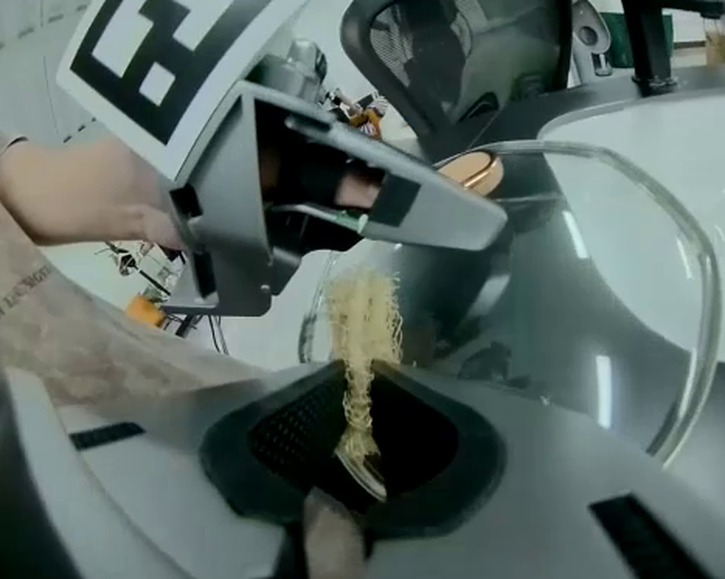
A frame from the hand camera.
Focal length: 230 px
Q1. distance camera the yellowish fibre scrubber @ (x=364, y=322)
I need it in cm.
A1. 9.9cm.

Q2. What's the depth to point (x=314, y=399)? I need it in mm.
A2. 69mm.

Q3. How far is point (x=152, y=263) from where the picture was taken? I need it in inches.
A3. 97.2in.

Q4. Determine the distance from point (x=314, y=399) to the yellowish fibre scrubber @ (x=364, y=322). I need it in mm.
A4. 39mm.

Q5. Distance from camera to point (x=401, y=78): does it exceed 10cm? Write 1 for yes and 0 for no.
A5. 1

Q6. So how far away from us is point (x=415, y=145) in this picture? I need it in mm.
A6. 346mm.

